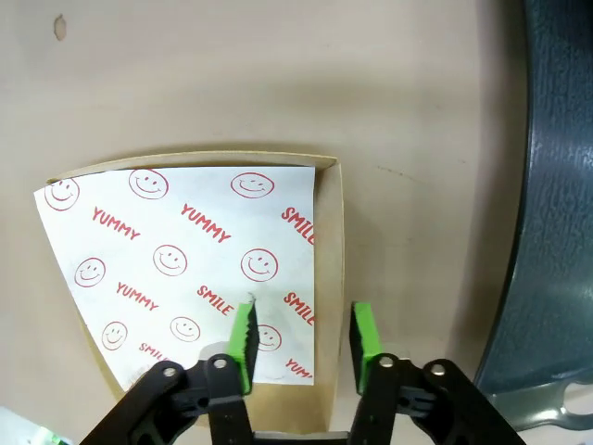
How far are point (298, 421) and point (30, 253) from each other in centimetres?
20.2

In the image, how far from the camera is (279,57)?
0.433 feet

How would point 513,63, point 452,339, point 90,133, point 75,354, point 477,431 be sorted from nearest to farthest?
point 477,431 < point 513,63 < point 90,133 < point 452,339 < point 75,354

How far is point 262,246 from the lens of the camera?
158 millimetres

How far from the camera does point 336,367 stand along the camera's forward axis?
163 millimetres

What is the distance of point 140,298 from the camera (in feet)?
0.54

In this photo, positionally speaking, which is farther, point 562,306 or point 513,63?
point 562,306

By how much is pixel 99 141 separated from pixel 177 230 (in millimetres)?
65

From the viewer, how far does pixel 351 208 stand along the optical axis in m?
0.15

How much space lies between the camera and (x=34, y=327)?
195mm

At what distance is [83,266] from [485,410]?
17.1 centimetres

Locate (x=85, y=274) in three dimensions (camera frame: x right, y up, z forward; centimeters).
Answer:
(-10.3, -2.2, 14.0)

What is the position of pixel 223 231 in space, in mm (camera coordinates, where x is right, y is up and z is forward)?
(-34, -1, 154)

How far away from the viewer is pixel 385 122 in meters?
0.14

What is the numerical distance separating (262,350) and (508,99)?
0.600 ft

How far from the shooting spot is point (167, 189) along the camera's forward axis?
0.445 feet

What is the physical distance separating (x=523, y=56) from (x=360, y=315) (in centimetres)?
14.6

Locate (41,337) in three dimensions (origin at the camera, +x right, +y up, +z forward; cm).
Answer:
(-20.0, -8.5, 19.7)

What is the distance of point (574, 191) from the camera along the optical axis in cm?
13.1

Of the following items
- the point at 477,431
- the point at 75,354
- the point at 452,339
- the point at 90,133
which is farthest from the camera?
the point at 75,354

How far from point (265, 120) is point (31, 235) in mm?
168

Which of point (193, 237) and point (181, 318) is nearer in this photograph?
point (193, 237)
